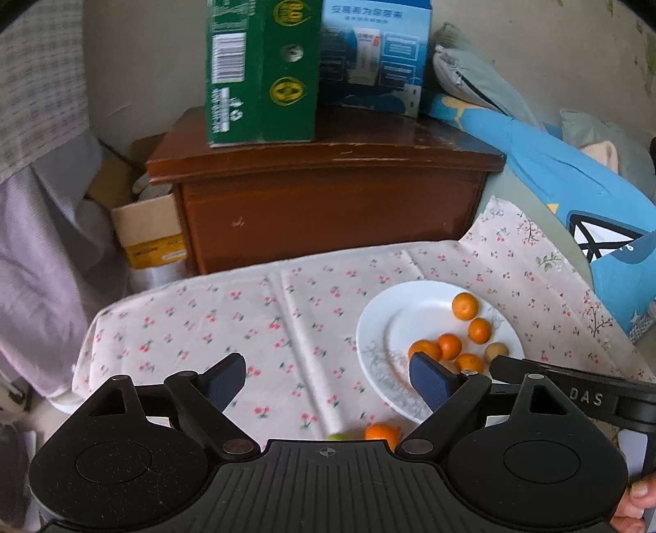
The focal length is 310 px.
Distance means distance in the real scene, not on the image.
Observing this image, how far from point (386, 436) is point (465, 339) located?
0.169 meters

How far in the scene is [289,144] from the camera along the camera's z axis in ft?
1.000

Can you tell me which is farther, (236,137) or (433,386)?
(236,137)

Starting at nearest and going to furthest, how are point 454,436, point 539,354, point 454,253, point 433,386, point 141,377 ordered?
1. point 454,436
2. point 433,386
3. point 141,377
4. point 539,354
5. point 454,253

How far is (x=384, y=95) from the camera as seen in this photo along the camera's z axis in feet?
1.629

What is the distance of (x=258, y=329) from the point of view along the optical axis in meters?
0.335

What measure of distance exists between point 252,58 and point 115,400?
0.301m

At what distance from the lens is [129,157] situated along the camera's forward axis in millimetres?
585

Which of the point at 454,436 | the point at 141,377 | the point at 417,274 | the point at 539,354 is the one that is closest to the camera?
the point at 454,436

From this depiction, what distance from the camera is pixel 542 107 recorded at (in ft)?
2.418

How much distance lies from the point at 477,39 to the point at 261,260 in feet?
2.805

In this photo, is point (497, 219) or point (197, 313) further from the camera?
point (497, 219)

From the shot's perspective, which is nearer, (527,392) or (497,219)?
(527,392)

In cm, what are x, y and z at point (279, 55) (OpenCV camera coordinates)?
(-4.9, -22.2, 23.7)

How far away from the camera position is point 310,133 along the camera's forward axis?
0.991ft

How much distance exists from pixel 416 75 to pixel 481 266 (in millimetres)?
369

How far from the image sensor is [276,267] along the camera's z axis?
0.406 m

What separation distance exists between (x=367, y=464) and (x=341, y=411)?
0.229 meters

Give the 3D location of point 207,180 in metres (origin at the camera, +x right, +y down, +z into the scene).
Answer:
(-0.136, -0.116, 0.312)

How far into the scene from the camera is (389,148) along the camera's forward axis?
0.336 metres

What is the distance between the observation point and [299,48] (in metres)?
0.235

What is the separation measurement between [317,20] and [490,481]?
34.5cm

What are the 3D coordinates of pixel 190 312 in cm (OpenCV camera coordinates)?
(-16.6, 3.5, 34.2)
